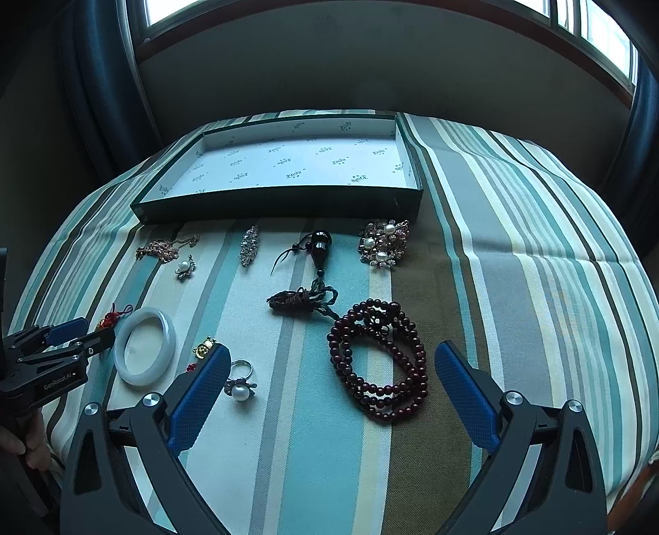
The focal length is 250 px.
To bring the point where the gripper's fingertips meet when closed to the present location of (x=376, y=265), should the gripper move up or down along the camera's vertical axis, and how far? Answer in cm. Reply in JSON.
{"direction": "up", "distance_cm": 4.4}

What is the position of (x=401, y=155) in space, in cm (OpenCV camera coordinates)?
(8.7, -15.3, 28.7)

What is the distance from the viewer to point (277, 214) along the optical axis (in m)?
0.233

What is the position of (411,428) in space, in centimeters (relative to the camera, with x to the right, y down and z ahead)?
(4.6, 8.8, 12.2)

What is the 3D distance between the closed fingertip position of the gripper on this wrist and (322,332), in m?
0.036

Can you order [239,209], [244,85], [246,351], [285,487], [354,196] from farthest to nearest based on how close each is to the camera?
[244,85], [239,209], [354,196], [246,351], [285,487]

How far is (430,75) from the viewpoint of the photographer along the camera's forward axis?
0.538 meters

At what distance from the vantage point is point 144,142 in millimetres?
646

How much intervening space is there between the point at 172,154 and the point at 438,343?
0.621 metres

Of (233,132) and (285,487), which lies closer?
(285,487)

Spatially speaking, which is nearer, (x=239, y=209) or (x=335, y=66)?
(x=239, y=209)

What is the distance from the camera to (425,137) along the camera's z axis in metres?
0.389

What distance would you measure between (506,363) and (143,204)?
38.0 cm

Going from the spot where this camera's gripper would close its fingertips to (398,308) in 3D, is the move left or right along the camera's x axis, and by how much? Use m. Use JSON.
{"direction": "right", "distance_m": 0.039}

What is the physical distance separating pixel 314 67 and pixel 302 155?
0.533m

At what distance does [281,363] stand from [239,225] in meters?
0.145

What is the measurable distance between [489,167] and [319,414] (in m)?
0.371

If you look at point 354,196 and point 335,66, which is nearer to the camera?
point 354,196

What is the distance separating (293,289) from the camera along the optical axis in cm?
18.6

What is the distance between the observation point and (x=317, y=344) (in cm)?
16.0

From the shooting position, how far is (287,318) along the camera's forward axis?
0.172 m

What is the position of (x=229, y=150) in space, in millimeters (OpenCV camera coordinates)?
(-170, -207, 355)

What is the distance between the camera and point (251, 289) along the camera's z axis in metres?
0.189

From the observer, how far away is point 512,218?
22.4 cm

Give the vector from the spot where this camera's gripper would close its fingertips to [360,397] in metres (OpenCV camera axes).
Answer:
(0.014, 0.032, 0.000)

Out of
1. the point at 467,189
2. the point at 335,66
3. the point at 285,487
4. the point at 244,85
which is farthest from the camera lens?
the point at 244,85

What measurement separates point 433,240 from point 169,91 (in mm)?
1042
